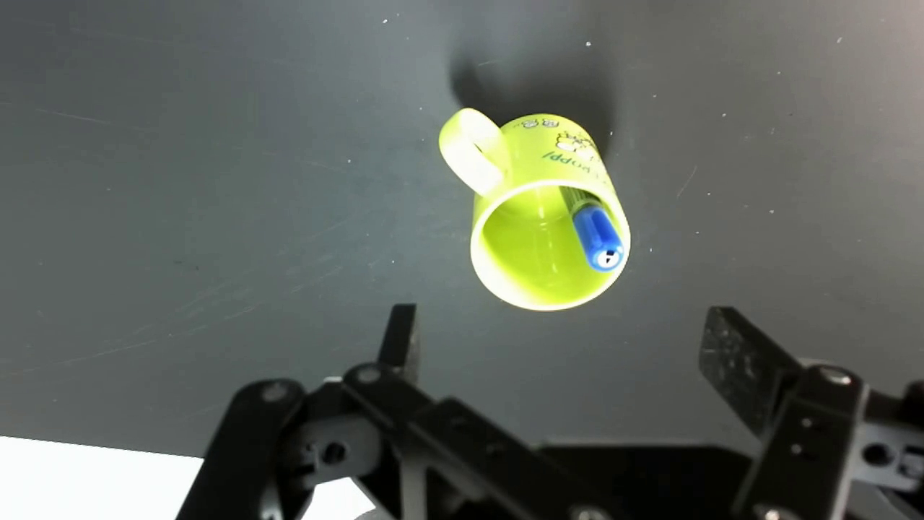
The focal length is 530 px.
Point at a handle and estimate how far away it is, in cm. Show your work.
Pixel: (470, 134)
Edges: (448, 121), (502, 176)
Apparent size = √((502 − 448)² + (176 − 121)²) = 77 px
Physical size ≈ 4.3 cm
Distance = focal length × physical size ÷ apparent size = 530 × 4.3 ÷ 77 = 29.6 cm
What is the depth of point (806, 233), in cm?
38.7
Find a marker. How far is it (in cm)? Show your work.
Pixel: (595, 228)
Edges: (576, 232), (610, 219)
Apparent size = √((610 − 576)² + (232 − 219)²) = 36 px
Physical size ≈ 1.7 cm
Distance = focal length × physical size ÷ apparent size = 530 × 1.7 ÷ 36 = 25.0 cm
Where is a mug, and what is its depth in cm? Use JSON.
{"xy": [528, 159], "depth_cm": 28.8}
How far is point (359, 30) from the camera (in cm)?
31.4
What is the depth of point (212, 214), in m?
0.397
